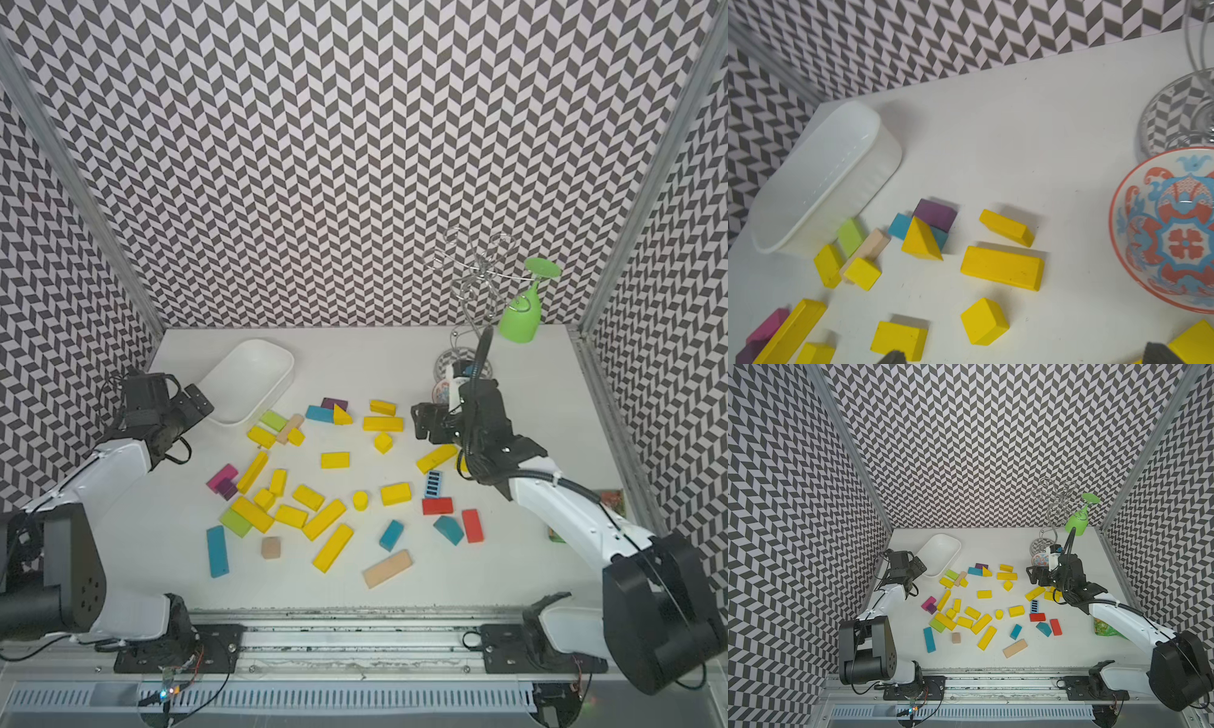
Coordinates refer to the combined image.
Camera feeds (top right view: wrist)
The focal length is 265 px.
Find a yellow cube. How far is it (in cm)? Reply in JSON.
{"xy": [984, 321], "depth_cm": 25.0}
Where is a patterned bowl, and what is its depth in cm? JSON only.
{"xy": [1209, 231], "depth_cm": 22.8}
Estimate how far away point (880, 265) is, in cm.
35.6
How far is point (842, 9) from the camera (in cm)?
45.0
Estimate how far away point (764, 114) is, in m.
0.630
